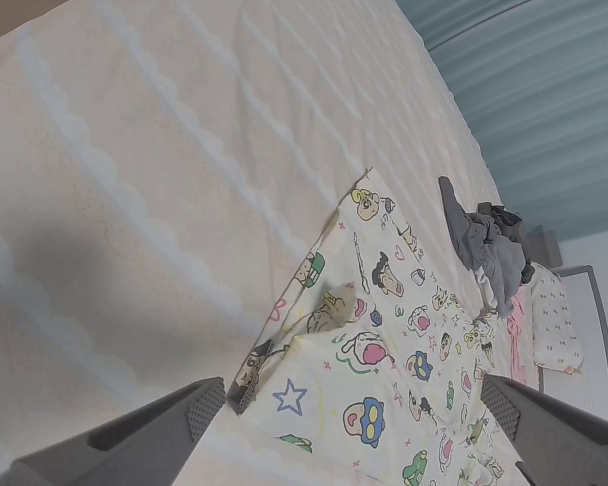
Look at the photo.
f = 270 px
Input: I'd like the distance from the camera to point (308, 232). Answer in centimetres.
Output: Estimated at 25.2cm.
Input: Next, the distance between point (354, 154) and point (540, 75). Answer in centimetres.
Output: Straight line: 142.2cm.
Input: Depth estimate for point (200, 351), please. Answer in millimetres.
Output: Its depth is about 160mm.
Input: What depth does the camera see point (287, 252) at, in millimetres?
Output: Roughly 229mm.
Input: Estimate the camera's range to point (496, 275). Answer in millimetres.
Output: About 534mm from the camera.
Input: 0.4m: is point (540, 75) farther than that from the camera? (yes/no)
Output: Yes
